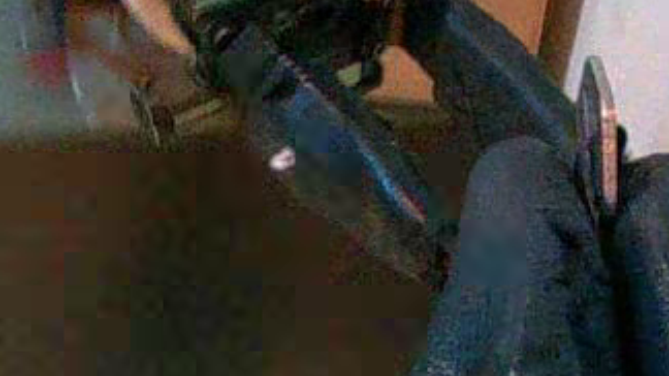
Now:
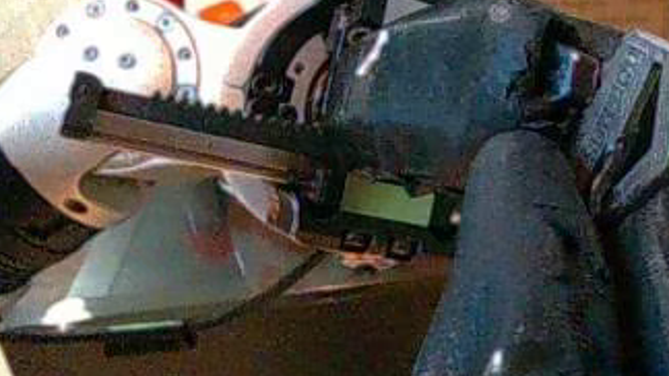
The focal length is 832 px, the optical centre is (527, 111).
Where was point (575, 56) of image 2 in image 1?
moved
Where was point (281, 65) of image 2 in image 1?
moved
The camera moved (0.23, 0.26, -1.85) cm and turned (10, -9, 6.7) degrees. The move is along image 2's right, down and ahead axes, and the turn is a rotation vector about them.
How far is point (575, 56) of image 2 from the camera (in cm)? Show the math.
In image 1: it moved, so can't triangulate
Depth ≈ 10.7 cm
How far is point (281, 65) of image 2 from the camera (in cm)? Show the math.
In image 1: it moved, so can't triangulate
Depth ≈ 19.0 cm
